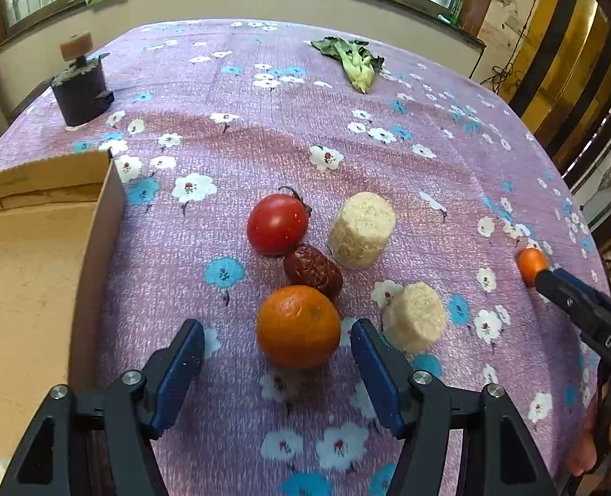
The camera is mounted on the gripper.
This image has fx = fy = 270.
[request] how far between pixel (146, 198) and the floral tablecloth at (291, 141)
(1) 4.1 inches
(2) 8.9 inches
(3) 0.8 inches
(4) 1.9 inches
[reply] 1
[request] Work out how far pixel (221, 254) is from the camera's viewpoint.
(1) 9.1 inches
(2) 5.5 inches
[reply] 2
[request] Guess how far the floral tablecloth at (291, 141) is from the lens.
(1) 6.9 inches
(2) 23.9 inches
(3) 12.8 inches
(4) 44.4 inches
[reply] 1
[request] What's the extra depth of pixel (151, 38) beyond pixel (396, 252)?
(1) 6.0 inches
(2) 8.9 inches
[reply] 1
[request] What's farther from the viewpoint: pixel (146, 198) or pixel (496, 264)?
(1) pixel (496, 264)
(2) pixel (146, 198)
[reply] 1
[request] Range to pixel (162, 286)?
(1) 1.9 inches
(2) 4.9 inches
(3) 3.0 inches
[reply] 2
